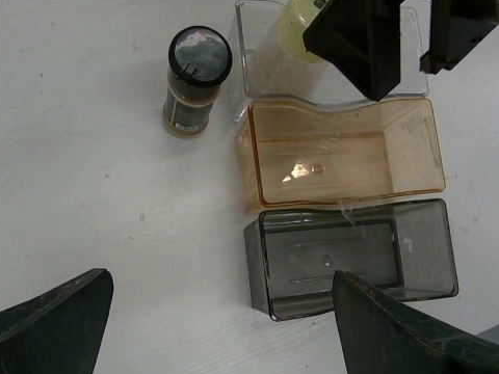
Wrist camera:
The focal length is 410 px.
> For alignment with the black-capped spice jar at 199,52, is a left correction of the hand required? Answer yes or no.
Yes.
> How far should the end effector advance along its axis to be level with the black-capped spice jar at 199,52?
16.9 cm.
